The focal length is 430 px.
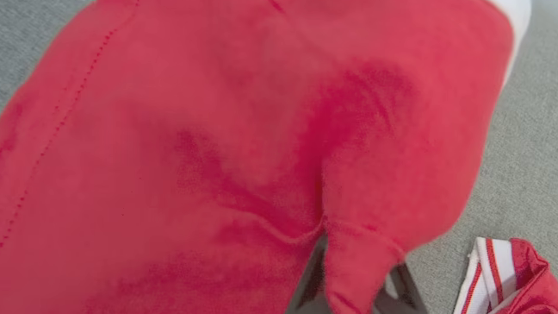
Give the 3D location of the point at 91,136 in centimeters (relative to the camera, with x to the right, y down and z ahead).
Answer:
(-6.6, -0.6, 17.2)

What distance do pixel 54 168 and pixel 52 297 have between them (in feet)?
0.15

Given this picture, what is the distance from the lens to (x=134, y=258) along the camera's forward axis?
6.52 inches

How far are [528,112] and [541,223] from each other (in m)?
0.07

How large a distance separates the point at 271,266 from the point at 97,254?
0.211 feet

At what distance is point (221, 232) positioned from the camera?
0.16 metres

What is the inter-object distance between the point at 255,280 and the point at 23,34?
13.6 cm

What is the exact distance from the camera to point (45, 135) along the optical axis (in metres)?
0.17

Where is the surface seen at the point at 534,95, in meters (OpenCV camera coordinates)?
(0.168, -0.044, 0.266)

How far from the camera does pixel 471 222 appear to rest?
0.737 feet

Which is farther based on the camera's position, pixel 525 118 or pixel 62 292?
pixel 525 118

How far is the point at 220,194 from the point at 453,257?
13.3 centimetres

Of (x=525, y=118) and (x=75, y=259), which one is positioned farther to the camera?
(x=525, y=118)

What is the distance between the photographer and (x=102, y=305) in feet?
0.53

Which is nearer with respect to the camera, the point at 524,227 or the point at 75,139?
the point at 75,139

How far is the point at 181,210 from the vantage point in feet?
0.55

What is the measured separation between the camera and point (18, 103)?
0.19 m

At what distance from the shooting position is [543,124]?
0.858ft

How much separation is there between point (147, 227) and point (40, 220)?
3.7cm

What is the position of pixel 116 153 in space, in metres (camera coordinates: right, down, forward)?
(-0.057, 0.000, 0.170)

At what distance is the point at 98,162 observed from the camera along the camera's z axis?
0.559ft
